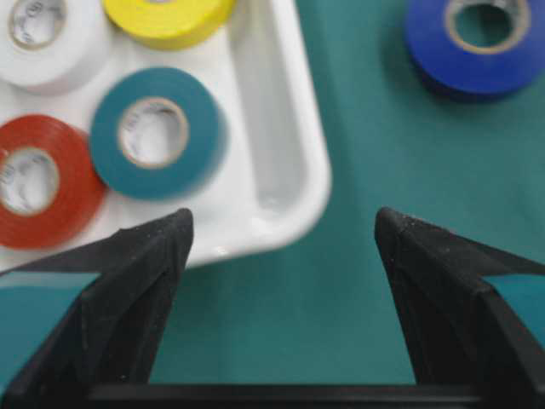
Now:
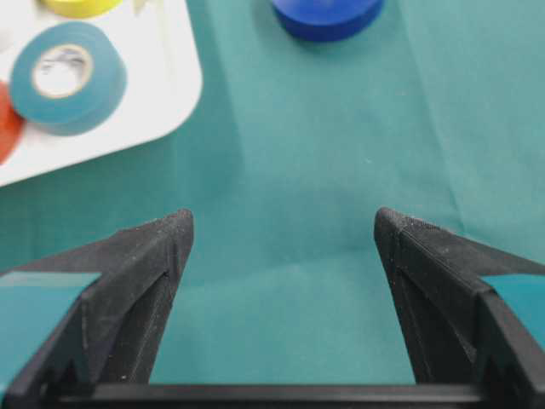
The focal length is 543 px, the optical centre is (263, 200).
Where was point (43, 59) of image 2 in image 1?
[129, 113]
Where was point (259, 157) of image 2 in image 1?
hidden
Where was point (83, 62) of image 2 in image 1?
[174, 113]
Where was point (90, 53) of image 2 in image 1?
[186, 113]
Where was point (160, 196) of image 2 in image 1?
[270, 287]
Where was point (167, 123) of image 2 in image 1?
[290, 231]
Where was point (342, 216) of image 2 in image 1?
hidden
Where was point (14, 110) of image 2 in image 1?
[96, 172]
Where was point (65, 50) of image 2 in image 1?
[154, 103]
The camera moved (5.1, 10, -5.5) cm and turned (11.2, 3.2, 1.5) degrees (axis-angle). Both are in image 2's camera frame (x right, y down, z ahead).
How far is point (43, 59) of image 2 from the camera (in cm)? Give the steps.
Match in image 1: (129, 113)
Lens distortion: small
Corrected for the turn = (129, 113) rotated by (-11.2, -3.2, -1.5) degrees = (97, 223)
Shift in y = 223 - 59 = 164 px
Pixels from centre = 223 - 200 = 23 px
Depth = (focal length × move down - pixels from centre × move ahead) / shift = (543 × 10 - 23 × (-5.5)) / 164 = (5430 - (-126.5)) / 164 = 5556.5 / 164 = 33.9 cm
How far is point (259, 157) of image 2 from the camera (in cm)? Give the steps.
Match in image 1: hidden, so can't triangulate
Depth ≈ 31.7 cm
